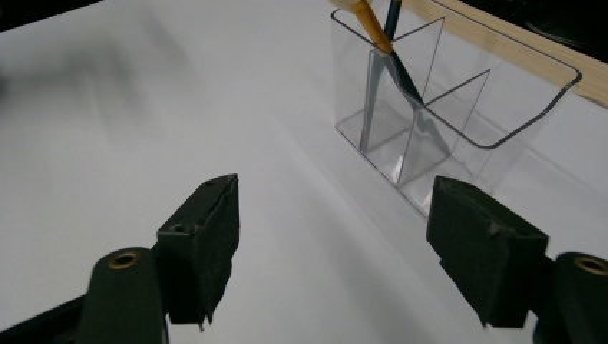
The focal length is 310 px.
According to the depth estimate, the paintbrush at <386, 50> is 18 cm from the camera.
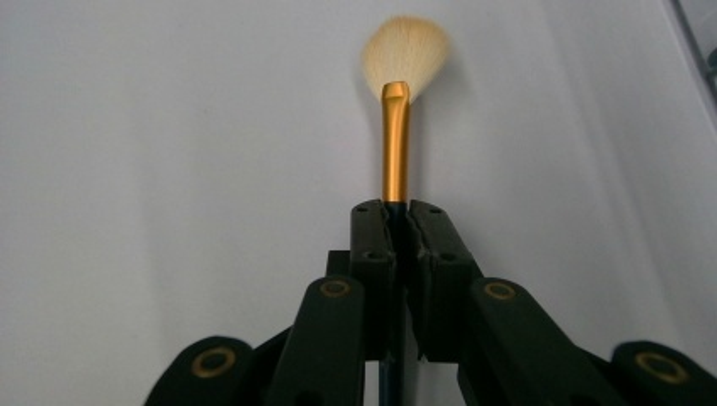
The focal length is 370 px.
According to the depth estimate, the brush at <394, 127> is 10 cm from the camera.
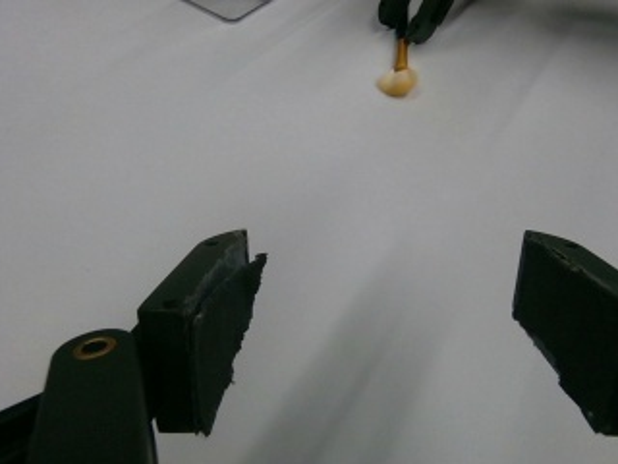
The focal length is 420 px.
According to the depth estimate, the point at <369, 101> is 26 cm from the camera.
